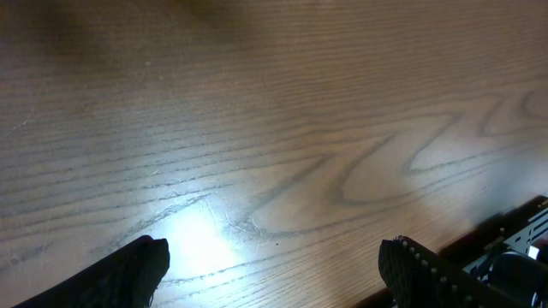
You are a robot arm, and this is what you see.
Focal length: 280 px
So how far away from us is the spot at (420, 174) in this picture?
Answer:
0.324 m.
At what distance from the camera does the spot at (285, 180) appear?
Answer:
0.241 m.
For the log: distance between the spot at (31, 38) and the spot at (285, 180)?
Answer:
0.187 m.
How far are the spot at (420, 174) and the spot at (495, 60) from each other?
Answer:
0.171 m.
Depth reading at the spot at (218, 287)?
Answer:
0.237 m.
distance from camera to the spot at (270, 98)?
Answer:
0.216 m.
